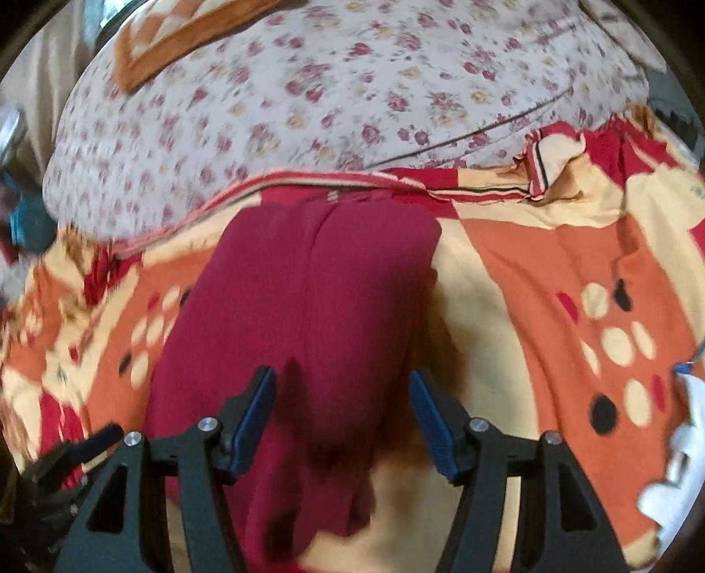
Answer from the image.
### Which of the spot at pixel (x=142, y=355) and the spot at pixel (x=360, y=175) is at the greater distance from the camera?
The more distant is the spot at pixel (x=360, y=175).

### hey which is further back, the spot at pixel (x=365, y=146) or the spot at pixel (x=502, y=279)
The spot at pixel (x=365, y=146) is more distant.

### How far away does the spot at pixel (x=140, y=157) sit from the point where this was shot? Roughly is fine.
It's about 0.35m away.

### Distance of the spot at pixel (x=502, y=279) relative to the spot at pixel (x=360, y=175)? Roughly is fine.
I'd say 0.21m.

